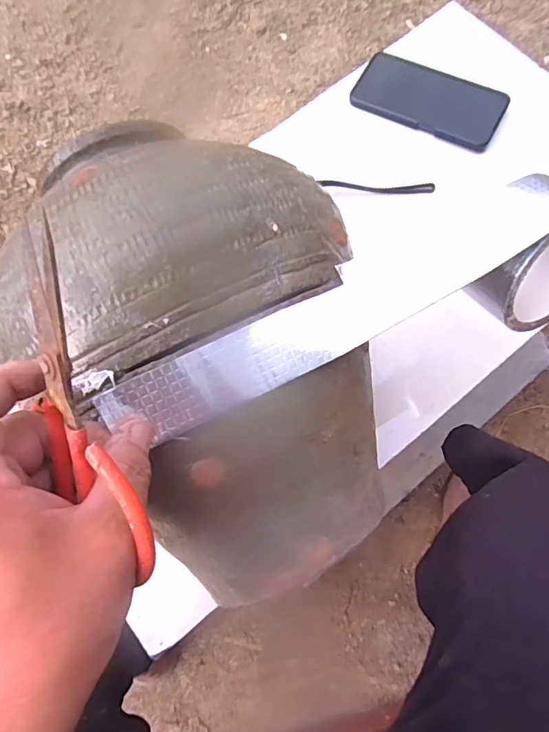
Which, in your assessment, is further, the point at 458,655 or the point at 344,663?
the point at 344,663

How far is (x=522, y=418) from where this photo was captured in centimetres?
80.1

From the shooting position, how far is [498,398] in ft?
2.530

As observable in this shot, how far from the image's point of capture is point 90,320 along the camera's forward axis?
24.2 centimetres

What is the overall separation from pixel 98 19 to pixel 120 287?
47.80 inches

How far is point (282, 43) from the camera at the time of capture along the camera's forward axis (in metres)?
1.107

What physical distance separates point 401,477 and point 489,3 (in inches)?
42.27

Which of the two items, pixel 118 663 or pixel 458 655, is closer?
pixel 458 655

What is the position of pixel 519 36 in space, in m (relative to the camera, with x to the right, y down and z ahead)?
(0.529, -0.705, 1.075)

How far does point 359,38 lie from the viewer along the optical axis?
3.590ft

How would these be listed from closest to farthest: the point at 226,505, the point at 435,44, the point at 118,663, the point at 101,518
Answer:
the point at 101,518 < the point at 226,505 < the point at 118,663 < the point at 435,44

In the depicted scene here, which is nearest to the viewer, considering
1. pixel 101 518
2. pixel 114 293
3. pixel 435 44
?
pixel 101 518

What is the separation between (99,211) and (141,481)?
0.132m

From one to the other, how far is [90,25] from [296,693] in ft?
4.582

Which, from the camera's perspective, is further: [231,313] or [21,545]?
[231,313]

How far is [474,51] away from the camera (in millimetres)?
589

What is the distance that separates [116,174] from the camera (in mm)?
255

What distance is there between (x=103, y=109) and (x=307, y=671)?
114.0 cm

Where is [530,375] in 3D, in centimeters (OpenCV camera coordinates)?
(41.8, 1.7, 77.8)

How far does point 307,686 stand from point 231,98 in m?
1.115

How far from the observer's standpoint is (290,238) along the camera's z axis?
0.881ft

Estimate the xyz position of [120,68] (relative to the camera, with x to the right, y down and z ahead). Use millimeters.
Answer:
(-330, -637, 1099)

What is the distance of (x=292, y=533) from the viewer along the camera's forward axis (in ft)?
0.900
